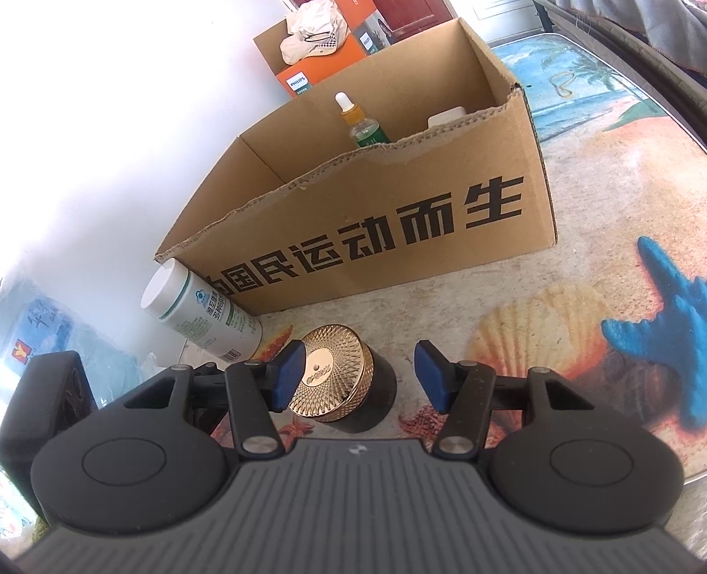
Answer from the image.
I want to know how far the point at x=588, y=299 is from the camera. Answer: It's about 0.154 meters away.
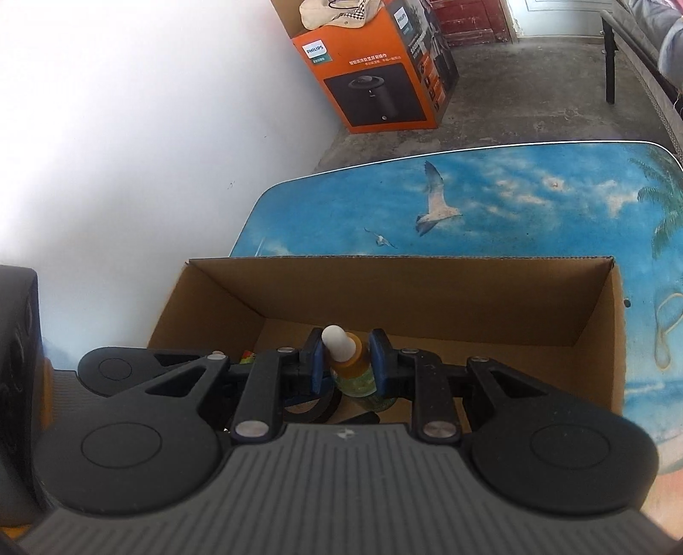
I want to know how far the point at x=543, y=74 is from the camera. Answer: It's about 1.025 meters away.
